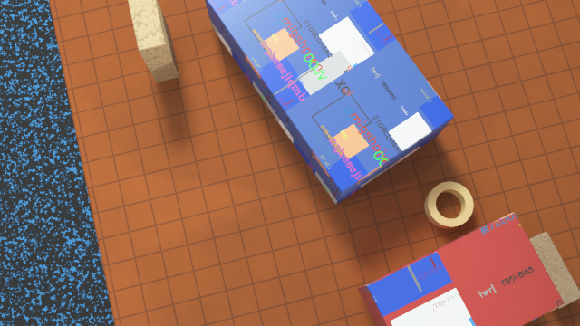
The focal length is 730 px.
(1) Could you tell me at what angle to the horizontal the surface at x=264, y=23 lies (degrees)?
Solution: 0
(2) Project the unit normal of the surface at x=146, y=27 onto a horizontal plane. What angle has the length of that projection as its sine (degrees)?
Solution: 0
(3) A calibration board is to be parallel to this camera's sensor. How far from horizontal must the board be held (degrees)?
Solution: 11
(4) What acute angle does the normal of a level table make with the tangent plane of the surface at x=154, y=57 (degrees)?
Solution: 0
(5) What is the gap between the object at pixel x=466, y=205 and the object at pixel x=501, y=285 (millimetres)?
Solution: 12
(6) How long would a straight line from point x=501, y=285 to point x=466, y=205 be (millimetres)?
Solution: 115
